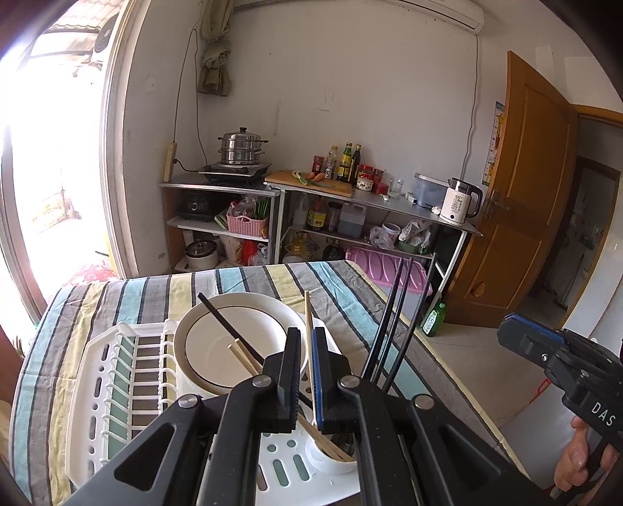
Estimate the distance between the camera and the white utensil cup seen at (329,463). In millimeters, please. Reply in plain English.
The distance between the camera and the white utensil cup seen at (329,463) comes out to 164 millimeters.
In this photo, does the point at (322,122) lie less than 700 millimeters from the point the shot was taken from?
no
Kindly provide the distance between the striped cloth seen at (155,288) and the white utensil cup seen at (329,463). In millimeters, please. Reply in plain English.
The striped cloth seen at (155,288) and the white utensil cup seen at (329,463) sit about 415 millimeters from each other.
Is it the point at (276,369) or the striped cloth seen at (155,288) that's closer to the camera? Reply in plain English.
In this photo, of the point at (276,369) and the striped cloth seen at (155,288), the one closer to the camera is the point at (276,369).
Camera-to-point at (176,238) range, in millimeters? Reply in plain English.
Judging by eye, the point at (176,238) is 1432 millimeters from the camera.
